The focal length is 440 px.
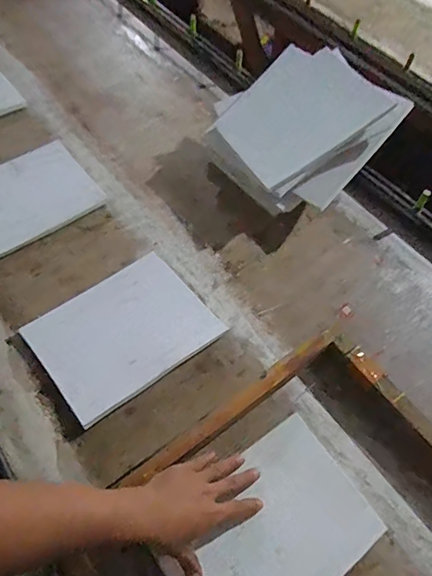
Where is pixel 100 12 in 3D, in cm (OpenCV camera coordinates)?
(-30.8, -73.3, 118.4)

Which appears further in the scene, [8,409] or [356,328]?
[356,328]

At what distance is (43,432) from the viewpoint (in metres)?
0.659

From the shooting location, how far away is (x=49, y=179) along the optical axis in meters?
0.875

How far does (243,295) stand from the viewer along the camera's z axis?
0.787 meters

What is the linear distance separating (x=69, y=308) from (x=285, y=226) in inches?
16.91

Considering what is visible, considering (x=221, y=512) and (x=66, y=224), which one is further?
(x=66, y=224)

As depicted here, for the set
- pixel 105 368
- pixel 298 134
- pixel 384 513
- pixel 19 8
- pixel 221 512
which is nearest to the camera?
pixel 221 512

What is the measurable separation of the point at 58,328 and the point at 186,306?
8.46 inches

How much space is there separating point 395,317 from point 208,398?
0.356m

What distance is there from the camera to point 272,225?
2.829 feet

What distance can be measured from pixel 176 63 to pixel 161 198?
1.410ft

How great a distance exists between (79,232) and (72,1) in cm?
81.0

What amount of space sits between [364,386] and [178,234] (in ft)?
1.396

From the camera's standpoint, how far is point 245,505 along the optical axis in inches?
22.84

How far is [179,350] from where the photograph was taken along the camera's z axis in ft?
2.370

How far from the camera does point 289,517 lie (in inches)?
23.30

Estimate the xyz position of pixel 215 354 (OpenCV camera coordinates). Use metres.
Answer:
(-0.001, 0.109, 0.727)

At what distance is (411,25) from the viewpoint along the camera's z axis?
124.2 cm

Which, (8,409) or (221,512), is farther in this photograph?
(8,409)

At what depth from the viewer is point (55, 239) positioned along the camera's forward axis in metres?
0.819

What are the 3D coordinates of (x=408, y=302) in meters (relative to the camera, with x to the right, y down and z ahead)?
(0.342, 0.026, 0.789)

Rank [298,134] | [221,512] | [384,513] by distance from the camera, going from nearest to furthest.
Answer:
[221,512] → [384,513] → [298,134]
